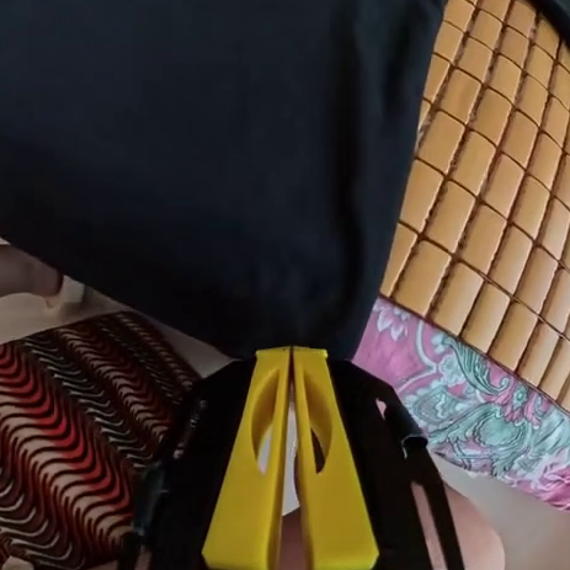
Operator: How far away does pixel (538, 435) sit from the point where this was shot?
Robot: ~21 cm
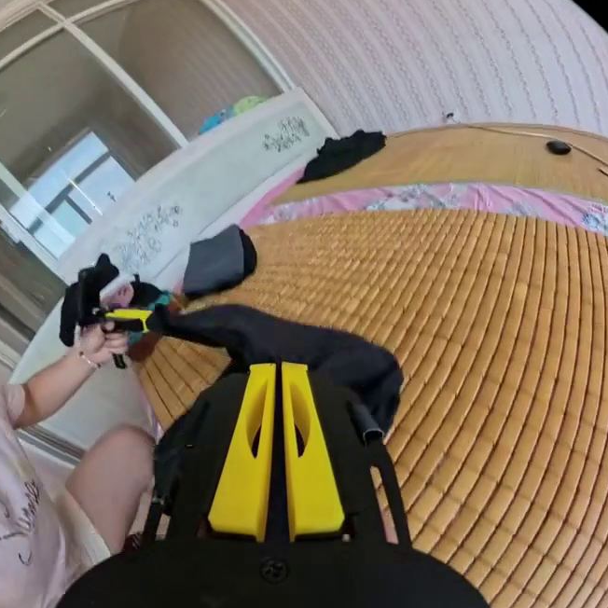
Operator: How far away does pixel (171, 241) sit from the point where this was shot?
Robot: ~133 cm
